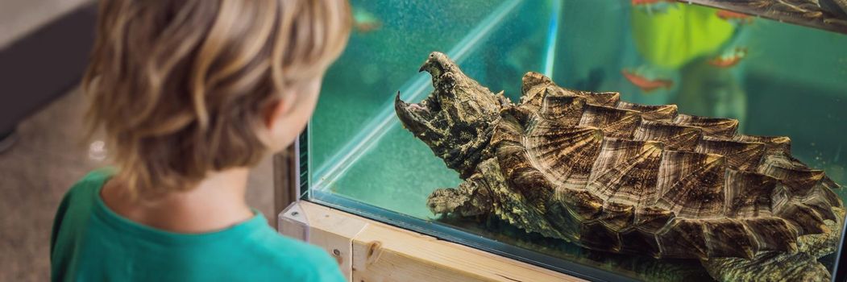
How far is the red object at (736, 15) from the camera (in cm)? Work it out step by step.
Edge pixels: (715, 13), (753, 20)
True span ~ 5.2 cm
Span in the image = sqrt((753 - 715)**2 + (20 - 13)**2) = 39 px
Focal length ~ 770 px
Distance = focal length * true span / span in the image = 770 * 5.2 / 39 = 102.7 cm
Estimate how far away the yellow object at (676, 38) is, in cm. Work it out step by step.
Edge pixels: (630, 19), (735, 30)
True span ~ 15.6 cm
Span in the image = sqrt((735 - 630)**2 + (30 - 19)**2) = 106 px
Distance = focal length * true span / span in the image = 770 * 15.6 / 106 = 113.3 cm
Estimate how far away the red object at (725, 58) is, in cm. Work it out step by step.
Edge pixels: (709, 64), (746, 48)
True span ~ 5.9 cm
Span in the image = sqrt((746 - 709)**2 + (64 - 48)**2) = 40 px
Distance = focal length * true span / span in the image = 770 * 5.9 / 40 = 113.6 cm
